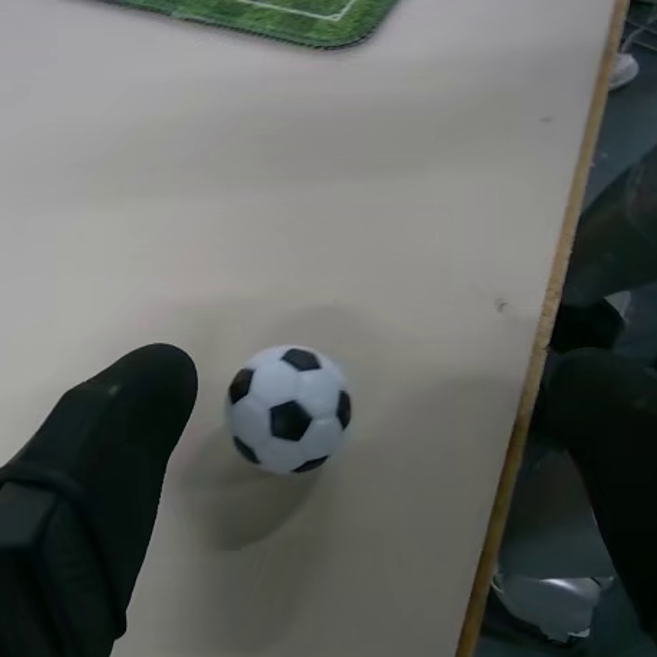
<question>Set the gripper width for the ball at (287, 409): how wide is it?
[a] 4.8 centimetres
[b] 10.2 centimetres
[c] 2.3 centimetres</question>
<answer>[c]</answer>
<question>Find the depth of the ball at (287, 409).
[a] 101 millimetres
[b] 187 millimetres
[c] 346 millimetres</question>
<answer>[a]</answer>
